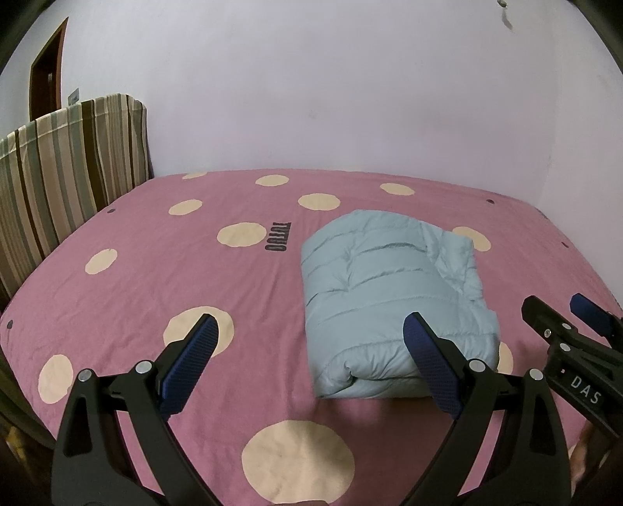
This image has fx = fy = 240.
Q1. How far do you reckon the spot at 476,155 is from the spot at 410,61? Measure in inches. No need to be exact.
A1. Roughly 16in.

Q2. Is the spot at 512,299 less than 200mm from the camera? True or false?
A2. False.

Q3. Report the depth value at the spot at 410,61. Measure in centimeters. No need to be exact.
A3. Roughly 54cm.

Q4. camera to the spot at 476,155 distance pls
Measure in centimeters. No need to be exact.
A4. Roughly 67cm.

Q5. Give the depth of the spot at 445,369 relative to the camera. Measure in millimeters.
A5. Roughly 69mm.

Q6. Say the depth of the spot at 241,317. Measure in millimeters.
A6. Roughly 298mm.

